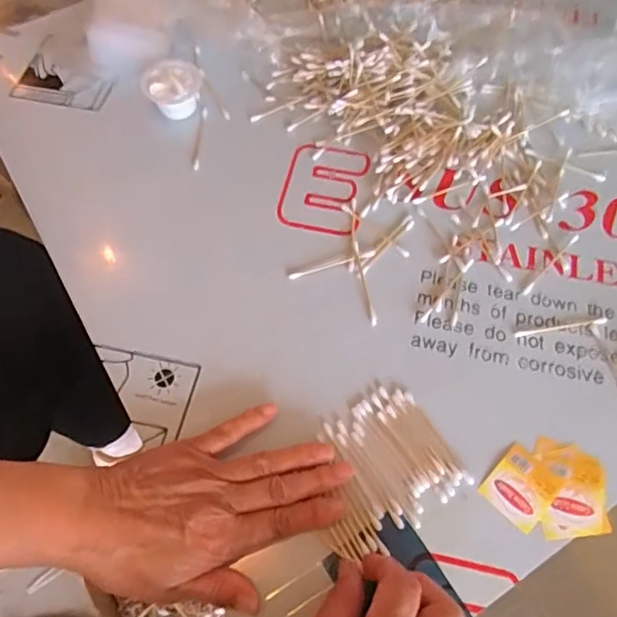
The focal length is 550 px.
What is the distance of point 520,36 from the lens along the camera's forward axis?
0.51 m

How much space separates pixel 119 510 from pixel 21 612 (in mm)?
566

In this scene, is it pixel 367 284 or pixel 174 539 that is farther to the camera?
pixel 367 284

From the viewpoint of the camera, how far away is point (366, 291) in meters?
0.43

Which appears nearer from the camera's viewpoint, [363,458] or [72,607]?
[363,458]

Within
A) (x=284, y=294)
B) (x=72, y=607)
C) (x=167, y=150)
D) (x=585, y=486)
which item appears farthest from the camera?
(x=72, y=607)

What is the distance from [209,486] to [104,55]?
16.03 inches

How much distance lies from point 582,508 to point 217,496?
9.22 inches

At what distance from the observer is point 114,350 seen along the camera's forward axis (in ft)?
1.33

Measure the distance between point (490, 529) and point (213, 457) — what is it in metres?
0.18

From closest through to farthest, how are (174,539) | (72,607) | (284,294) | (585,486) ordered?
(174,539) < (585,486) < (284,294) < (72,607)

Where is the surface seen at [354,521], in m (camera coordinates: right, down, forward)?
(0.030, 0.137, 0.350)

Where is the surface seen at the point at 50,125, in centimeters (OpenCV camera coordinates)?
(-23.9, -16.9, 50.7)

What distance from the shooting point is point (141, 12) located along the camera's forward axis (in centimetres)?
49.4

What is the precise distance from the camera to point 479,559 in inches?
13.48

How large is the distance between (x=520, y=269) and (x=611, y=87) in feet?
0.64

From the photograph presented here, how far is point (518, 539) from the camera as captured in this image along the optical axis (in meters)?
0.35

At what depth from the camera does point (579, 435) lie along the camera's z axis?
373mm

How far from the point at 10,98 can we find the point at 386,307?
16.13 inches

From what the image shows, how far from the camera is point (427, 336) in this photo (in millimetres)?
410

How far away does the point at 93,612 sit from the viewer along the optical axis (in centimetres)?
72.3

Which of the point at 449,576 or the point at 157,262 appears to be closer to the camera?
the point at 449,576

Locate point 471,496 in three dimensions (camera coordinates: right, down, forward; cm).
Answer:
(10.7, 12.3, 35.8)
